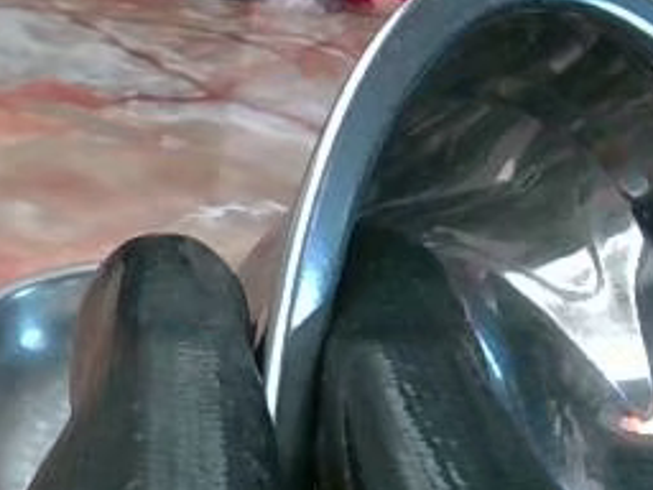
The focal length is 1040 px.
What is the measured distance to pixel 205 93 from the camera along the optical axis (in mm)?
731

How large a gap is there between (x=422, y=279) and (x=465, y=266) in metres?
0.088

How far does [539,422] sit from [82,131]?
476mm

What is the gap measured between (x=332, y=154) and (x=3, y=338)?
284 mm

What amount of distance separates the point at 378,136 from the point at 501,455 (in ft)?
0.118

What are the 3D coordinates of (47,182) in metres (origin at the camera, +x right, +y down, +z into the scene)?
(-0.147, -0.033, 0.532)

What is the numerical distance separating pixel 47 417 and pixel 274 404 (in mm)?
280

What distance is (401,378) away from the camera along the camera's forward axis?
0.072 m

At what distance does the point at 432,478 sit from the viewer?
0.214ft

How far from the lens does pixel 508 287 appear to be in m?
0.179

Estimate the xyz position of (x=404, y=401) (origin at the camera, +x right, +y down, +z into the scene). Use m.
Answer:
(0.005, 0.010, 0.070)

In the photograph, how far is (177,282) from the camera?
0.267 ft

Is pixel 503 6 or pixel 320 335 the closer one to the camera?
pixel 320 335

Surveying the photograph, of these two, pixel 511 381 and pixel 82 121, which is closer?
pixel 511 381

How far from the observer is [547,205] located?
0.175 meters

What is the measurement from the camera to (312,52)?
2.978 feet

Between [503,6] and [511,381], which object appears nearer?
[503,6]

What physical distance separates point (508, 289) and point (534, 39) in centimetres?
5.4

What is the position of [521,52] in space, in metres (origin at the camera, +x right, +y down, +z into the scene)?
(0.025, -0.025, 0.140)

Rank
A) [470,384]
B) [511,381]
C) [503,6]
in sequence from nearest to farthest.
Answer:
[470,384] → [503,6] → [511,381]

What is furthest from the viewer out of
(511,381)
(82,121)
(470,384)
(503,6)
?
(82,121)

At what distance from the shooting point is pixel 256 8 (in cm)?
103.0

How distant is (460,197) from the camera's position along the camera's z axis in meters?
0.165
